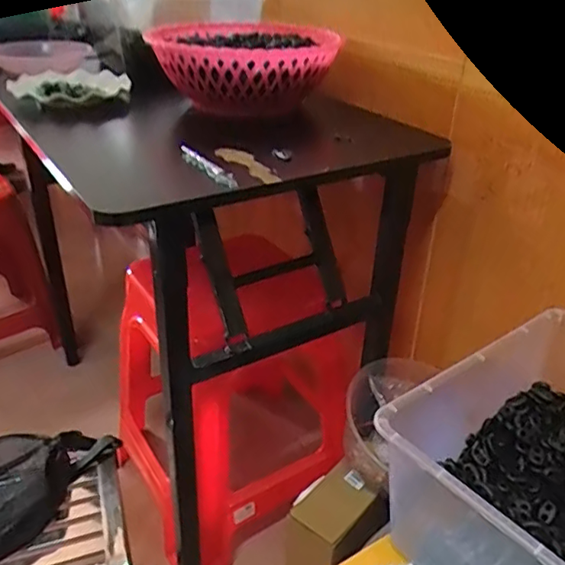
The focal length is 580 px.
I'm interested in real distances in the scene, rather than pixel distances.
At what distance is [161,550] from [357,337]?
0.56 metres

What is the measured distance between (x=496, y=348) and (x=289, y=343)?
32.9 cm

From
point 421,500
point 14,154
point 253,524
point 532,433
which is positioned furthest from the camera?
point 14,154

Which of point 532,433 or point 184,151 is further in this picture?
point 184,151

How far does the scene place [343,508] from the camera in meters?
0.87

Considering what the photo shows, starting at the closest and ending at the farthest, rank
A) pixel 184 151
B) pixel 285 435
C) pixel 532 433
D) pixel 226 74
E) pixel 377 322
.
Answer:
pixel 532 433 → pixel 184 151 → pixel 226 74 → pixel 377 322 → pixel 285 435

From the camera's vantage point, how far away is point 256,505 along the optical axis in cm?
103.1

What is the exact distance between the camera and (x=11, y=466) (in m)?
0.84

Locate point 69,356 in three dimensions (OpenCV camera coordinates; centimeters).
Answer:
(-58.7, 20.3, 159.7)

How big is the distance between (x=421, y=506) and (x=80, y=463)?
547 mm

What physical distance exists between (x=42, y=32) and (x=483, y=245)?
4.010 ft

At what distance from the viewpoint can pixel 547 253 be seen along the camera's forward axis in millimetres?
778

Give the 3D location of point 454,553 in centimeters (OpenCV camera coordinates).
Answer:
(15.3, 24.1, 51.7)

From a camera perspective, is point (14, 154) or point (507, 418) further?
point (14, 154)

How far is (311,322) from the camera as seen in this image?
2.733 ft

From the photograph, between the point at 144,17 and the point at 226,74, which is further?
the point at 144,17

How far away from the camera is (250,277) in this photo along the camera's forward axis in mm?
781

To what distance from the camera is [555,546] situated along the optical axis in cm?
49.5

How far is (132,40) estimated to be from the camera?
3.467 feet

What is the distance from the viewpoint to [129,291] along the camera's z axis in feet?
3.72

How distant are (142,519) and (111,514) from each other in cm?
34.1

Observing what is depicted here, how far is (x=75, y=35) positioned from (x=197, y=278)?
1.14 m

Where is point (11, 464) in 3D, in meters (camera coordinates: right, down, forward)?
(-0.392, 0.264, 0.842)
